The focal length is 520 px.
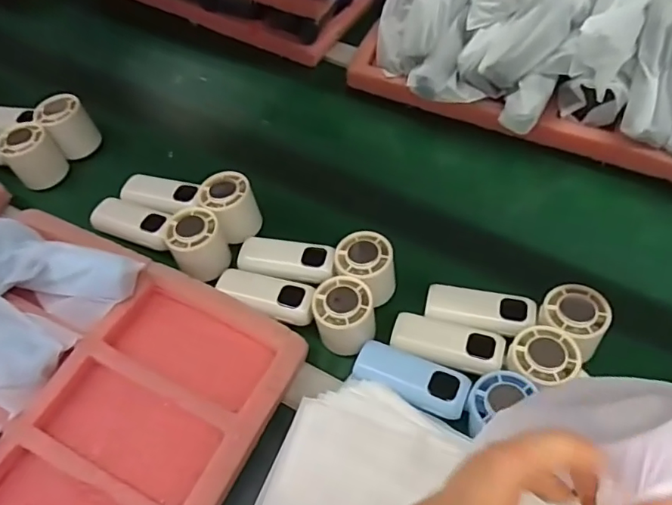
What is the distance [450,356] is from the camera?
1.488ft

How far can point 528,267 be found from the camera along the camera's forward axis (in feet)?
2.24

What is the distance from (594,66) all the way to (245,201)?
1.323 ft

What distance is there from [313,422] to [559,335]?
0.714 feet

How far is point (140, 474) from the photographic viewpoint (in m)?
0.39

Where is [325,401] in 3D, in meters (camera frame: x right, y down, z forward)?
(-0.009, 0.118, 0.409)

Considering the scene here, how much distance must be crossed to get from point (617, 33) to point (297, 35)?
39.2 cm

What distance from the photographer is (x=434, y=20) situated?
0.62m

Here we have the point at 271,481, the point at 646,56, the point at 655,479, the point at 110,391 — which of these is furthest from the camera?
the point at 646,56

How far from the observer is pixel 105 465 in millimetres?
403

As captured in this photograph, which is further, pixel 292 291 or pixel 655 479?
pixel 292 291

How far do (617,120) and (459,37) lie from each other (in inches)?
8.35

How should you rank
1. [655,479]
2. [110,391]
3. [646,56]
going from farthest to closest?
1. [646,56]
2. [110,391]
3. [655,479]

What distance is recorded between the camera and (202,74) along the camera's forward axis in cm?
73.1

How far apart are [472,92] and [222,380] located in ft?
1.46

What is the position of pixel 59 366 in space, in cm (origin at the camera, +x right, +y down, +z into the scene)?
(-23.5, 9.7, 43.5)

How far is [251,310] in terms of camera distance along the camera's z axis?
1.574ft

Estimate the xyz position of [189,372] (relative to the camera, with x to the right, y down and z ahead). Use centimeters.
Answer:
(-12.6, 10.3, 44.1)

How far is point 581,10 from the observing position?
618 millimetres

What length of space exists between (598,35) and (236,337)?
1.564ft

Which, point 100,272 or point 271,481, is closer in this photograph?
point 271,481

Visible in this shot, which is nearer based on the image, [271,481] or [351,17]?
[271,481]

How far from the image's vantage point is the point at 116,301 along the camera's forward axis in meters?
0.47
